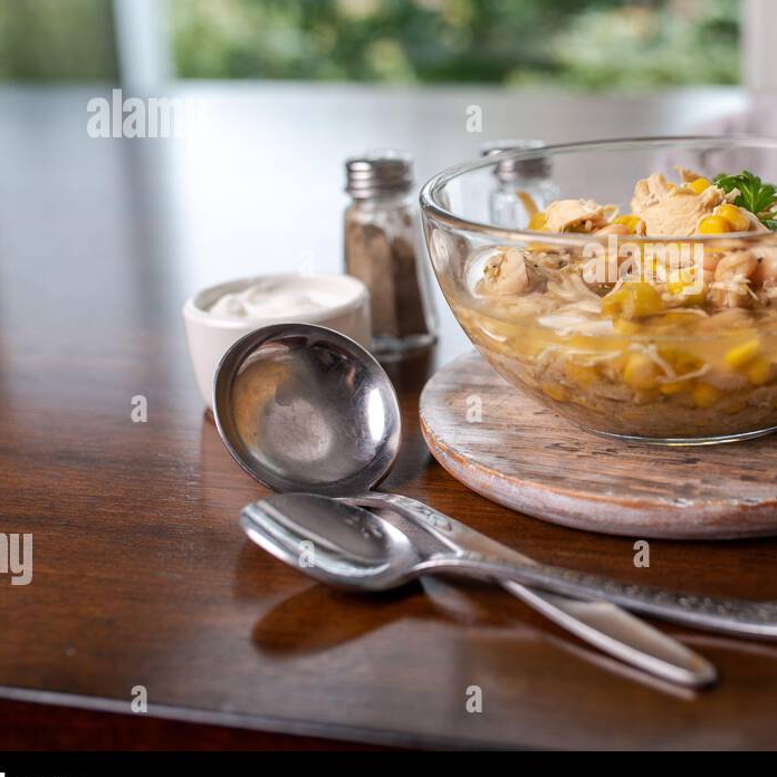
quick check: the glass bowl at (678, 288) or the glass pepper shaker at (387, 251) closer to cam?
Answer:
The glass bowl
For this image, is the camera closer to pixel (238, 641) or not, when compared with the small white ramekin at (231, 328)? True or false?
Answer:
True
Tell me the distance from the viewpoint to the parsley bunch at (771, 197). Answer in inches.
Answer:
27.8 in
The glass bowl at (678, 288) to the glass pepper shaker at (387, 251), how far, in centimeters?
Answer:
20.3 cm
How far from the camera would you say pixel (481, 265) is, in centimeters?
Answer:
69.2 cm
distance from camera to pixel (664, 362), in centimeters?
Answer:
65.2 cm
